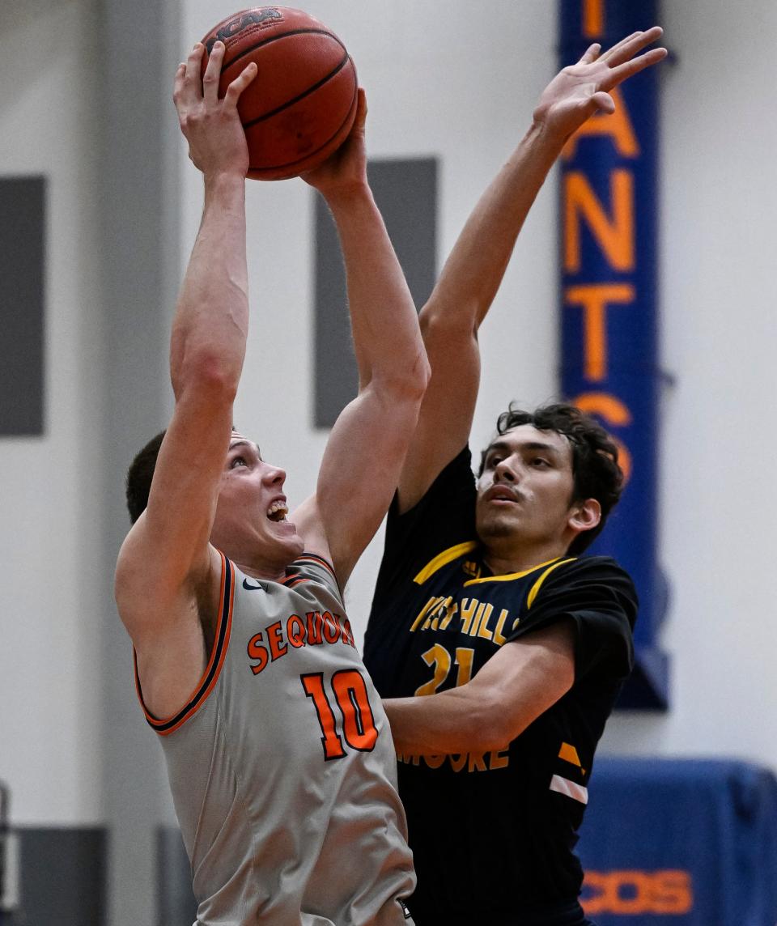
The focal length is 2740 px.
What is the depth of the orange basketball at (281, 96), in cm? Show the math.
Opposite edges: (256, 7), (314, 169)
Actual size ≈ 31.7 cm
Apparent size = sqrt((314 - 256)^2 + (169 - 7)^2) = 172 px
Depth = focal length * actual size / apparent size = 2740 * 31.7 / 172 = 505.0 cm
